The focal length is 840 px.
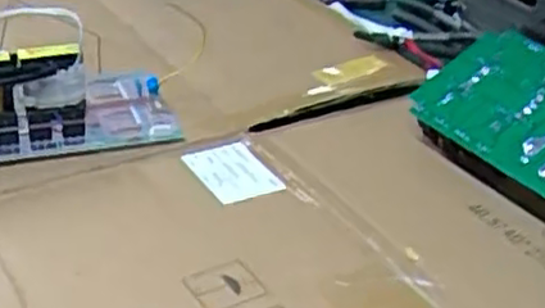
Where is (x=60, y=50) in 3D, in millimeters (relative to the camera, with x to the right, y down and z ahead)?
(-155, -76, 624)

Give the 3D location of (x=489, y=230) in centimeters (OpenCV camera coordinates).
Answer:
(14.5, 5.1, 56.0)

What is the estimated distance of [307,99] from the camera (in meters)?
0.71

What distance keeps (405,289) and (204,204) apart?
0.15 meters

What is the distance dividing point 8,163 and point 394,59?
0.36m

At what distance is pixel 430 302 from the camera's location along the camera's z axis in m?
0.49

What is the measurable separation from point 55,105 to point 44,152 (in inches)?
1.62

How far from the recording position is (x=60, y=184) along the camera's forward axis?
585 mm

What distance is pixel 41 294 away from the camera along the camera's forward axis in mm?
478

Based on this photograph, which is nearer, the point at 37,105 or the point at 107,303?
the point at 107,303

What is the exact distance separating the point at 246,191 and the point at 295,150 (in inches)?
3.19

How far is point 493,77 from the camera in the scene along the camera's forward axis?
654 millimetres

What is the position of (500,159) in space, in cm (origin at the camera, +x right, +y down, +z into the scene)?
(16.2, 0.4, 59.3)

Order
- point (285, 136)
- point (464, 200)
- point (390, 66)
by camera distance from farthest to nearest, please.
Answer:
point (390, 66), point (285, 136), point (464, 200)

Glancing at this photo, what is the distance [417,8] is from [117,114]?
0.43 metres

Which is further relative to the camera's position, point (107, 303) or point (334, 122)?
point (334, 122)

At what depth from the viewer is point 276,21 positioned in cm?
85.8

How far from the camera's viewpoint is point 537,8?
830 mm

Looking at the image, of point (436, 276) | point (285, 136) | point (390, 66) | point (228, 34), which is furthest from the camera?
point (228, 34)

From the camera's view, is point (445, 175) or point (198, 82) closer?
point (445, 175)

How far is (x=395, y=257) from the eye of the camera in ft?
1.77

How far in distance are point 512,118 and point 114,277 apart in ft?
1.00

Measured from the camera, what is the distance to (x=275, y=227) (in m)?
0.55
